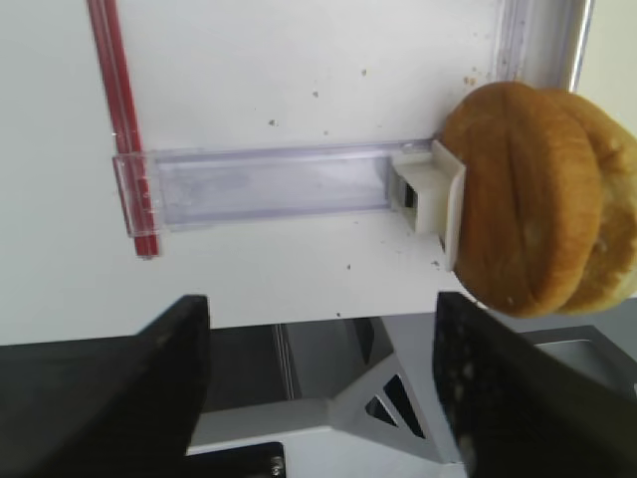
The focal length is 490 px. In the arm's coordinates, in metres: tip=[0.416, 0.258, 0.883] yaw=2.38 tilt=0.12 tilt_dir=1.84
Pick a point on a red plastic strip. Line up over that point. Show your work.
Red plastic strip: pixel (126, 123)
Spot straight below the gripper: (292, 170)
Gap right in the picture ≈ -0.070 m
Gap up in the picture ≈ 0.023 m
Picture right, in the arm's axes = (cos(yaw), sin(yaw)) = (cos(2.38), sin(2.38)) = (-0.724, 0.690)
Picture up, in the arm's axes = (-sin(yaw), cos(yaw)) = (-0.690, -0.724)
Move = gap right * picture right + gap up * picture up = -0.070 * (-0.724, 0.690) + 0.023 * (-0.690, -0.724) = (0.035, -0.065) m
New position = tip + move = (0.416, 0.258) + (0.035, -0.065) = (0.451, 0.193) m
Distance to move = sqrt(0.035^2 + (-0.065)^2) = 0.074 m
Lined up before the move (within 0.02 m)? 0.074 >= 0.02, so no
